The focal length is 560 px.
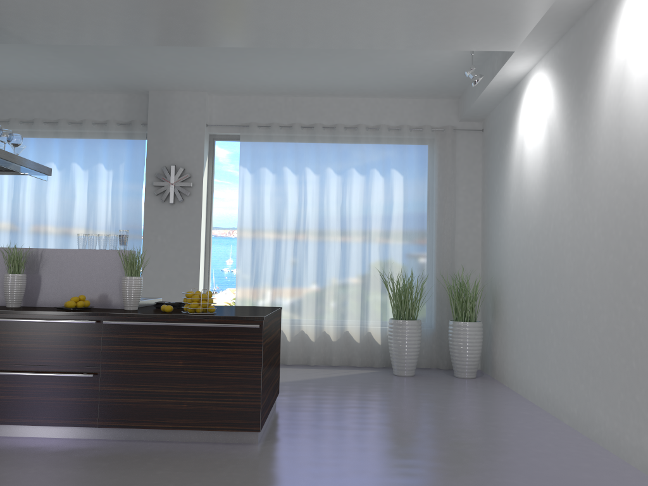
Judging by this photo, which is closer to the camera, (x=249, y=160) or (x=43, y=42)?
(x=43, y=42)

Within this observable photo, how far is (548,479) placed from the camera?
3.22 meters

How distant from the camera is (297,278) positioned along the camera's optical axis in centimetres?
720

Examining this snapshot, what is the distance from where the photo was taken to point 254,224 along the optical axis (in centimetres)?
723

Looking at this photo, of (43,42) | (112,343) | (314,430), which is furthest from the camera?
(43,42)

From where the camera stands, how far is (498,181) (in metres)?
6.54

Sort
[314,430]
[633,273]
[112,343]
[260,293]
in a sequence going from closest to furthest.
[633,273] → [112,343] → [314,430] → [260,293]

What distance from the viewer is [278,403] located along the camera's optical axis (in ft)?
16.4

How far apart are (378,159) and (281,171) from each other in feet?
4.15

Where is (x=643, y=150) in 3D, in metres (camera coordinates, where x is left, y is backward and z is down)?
(-1.96, -3.44, -0.57)

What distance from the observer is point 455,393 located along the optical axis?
18.4 ft

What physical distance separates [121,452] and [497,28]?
4.23 m

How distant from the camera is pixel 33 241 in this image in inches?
286

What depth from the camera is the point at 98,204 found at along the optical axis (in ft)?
24.1

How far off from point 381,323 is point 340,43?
3.54 m

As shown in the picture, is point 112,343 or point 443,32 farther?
point 443,32

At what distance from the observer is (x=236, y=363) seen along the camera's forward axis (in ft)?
12.3

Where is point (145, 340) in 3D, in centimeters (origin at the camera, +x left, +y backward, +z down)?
(120, -377, 65)

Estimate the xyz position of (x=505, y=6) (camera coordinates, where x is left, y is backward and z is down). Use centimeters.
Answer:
(-137, -424, -179)

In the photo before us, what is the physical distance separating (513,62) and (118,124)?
5.00 metres

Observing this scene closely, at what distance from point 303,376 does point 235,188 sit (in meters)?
2.68

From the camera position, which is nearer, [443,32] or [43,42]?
[443,32]

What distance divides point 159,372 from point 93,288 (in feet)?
3.24
